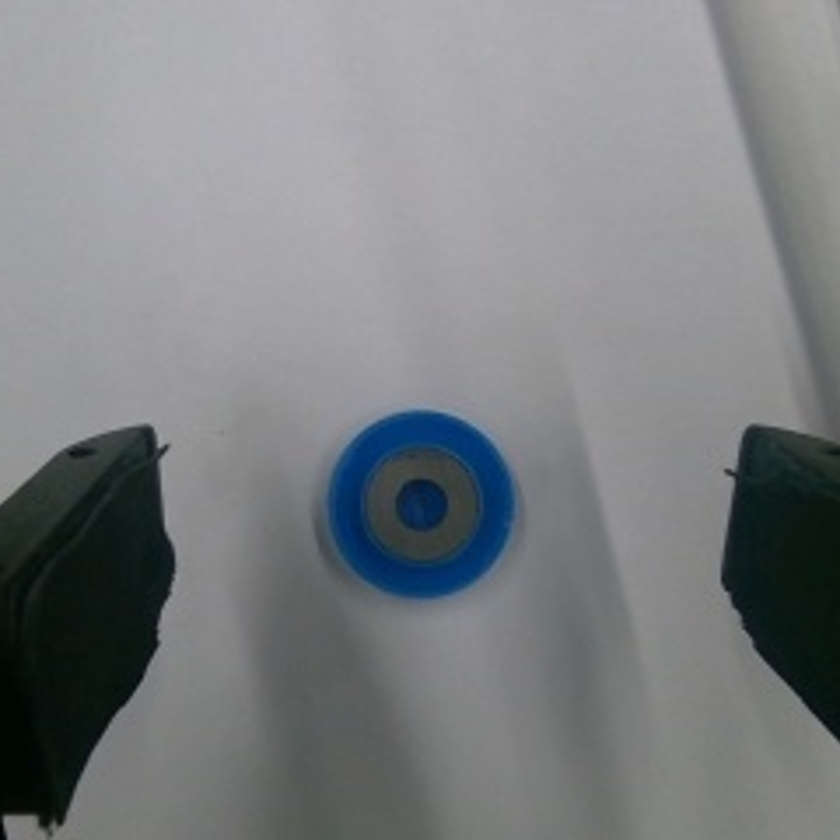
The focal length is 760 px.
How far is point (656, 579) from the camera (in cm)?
12.5
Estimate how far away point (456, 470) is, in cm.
11.9
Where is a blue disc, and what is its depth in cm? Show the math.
Location: (421, 502)
Edge pixels: (421, 411), (421, 596)
Span in the image = 596 - 411 = 185 px
True span ≈ 2.9 cm
Depth = focal length * true span / span in the image = 760 * 2.9 / 185 = 11.9 cm
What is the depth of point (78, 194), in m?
0.131
